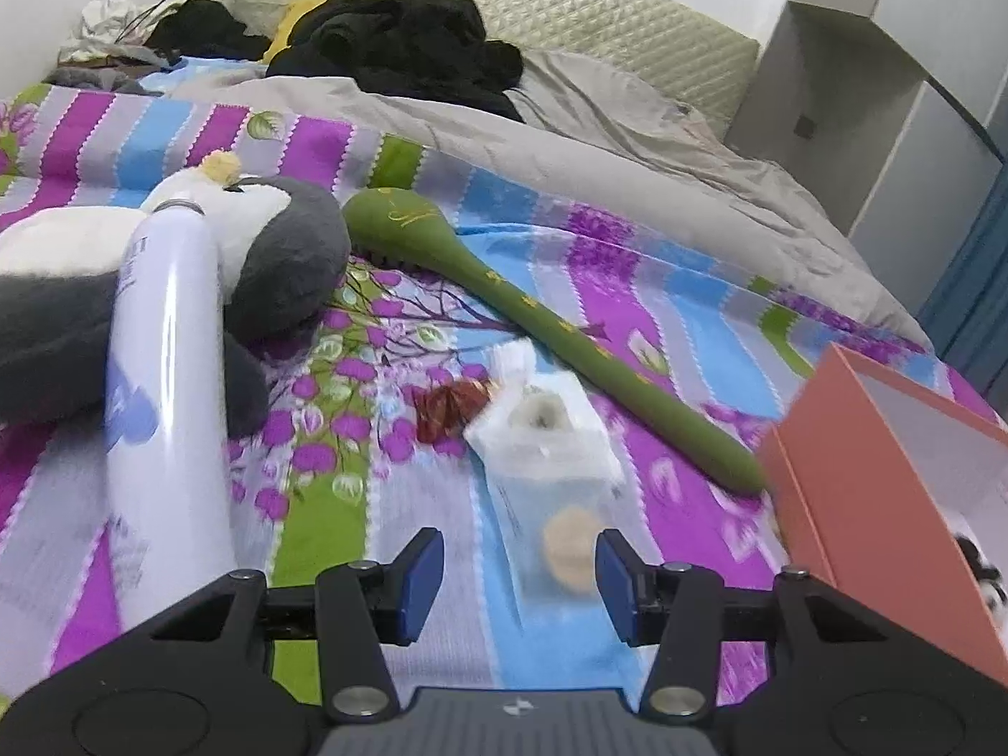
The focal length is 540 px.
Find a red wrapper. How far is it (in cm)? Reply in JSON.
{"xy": [451, 408], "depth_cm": 32.1}
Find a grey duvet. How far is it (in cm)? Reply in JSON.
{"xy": [594, 174], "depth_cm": 58.6}
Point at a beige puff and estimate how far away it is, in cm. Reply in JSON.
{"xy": [558, 533], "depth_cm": 27.9}
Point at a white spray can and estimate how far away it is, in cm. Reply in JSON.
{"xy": [167, 411], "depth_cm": 18.7}
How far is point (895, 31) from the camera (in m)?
1.060
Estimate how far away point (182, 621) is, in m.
0.071
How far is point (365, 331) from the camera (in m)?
0.369
